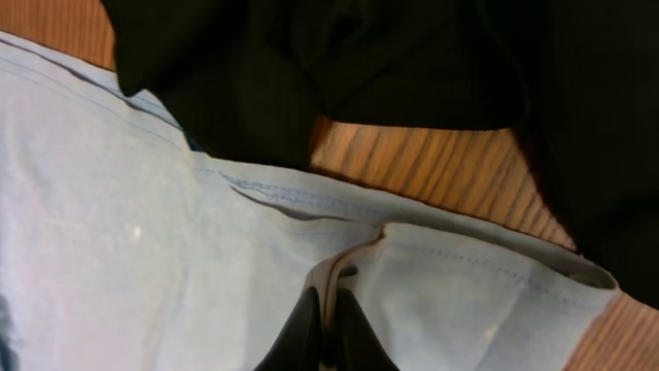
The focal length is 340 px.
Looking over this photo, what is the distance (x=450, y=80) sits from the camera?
0.13 m

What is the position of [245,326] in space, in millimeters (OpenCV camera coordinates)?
(-45, 79, 185)

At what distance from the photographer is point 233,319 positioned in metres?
0.19

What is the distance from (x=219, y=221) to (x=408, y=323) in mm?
106

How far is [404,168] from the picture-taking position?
14.7cm

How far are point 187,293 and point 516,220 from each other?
172mm

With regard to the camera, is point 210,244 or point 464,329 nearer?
point 464,329

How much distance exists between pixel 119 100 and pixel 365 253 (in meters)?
0.15

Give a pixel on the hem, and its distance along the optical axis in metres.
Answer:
(354, 257), 0.155 metres

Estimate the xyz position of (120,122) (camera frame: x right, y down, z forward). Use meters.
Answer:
(-0.107, -0.032, 0.173)

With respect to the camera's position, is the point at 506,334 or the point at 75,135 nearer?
the point at 506,334

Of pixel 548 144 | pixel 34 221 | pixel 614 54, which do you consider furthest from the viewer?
pixel 34 221

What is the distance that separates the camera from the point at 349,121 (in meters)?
0.14

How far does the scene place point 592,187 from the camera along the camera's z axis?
4.93 inches

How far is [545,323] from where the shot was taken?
141 mm

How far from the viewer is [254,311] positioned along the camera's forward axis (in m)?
0.18

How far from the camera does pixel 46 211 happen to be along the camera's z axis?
195 millimetres

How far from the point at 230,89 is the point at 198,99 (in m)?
0.01

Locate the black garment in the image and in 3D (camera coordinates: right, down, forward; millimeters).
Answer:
[391,52], at (25, -51, 128)
